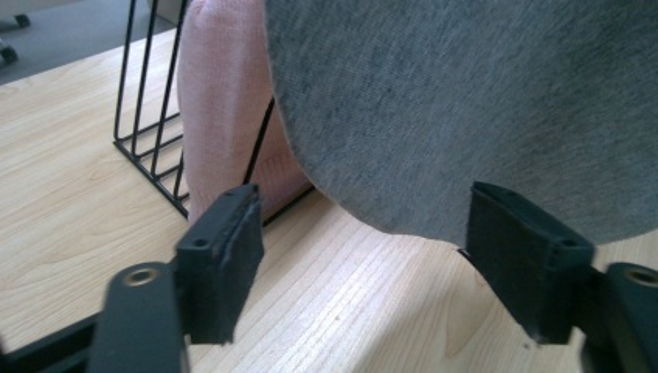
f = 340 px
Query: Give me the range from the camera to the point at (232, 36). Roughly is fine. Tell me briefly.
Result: The camera is 138 mm from the point at (232, 36).
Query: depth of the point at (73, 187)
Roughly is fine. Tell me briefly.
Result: That's 258 mm.
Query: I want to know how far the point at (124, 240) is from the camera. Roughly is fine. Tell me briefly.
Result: It's roughly 231 mm from the lens.
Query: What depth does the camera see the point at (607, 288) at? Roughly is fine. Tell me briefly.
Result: Depth: 63 mm.
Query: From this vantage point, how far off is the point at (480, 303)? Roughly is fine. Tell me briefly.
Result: 219 mm, roughly.
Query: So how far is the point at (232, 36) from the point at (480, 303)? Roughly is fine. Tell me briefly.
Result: It's about 213 mm.
